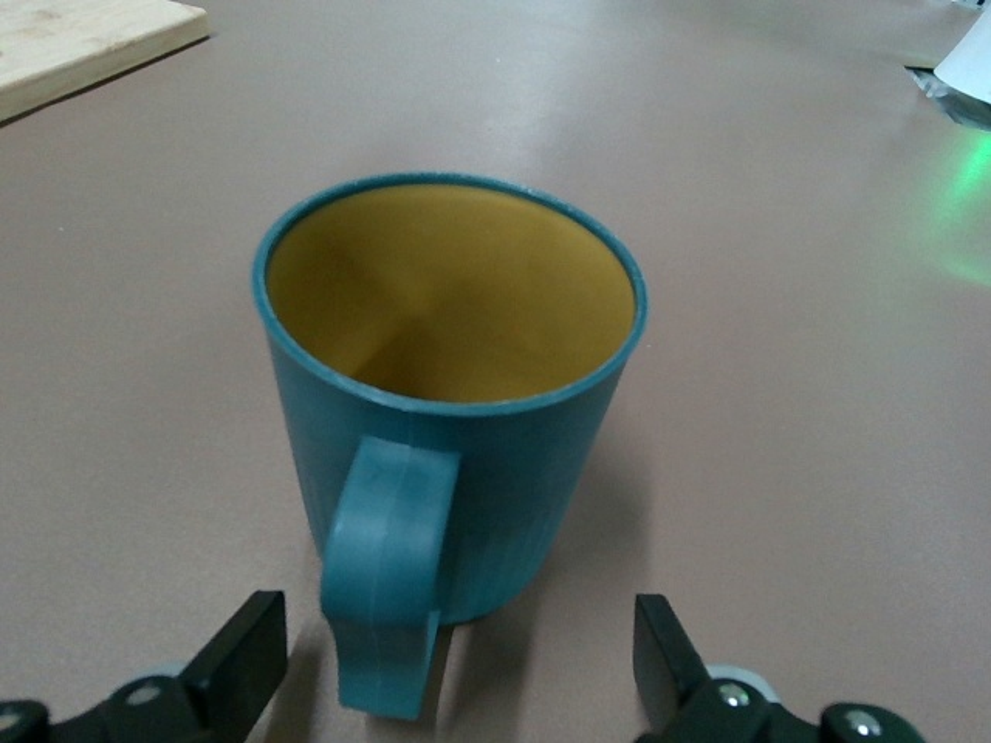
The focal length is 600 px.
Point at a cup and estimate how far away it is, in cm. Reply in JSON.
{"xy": [452, 316], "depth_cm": 17.0}
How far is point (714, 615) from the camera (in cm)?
17.3
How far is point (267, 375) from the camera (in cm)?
21.7
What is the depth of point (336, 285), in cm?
14.6
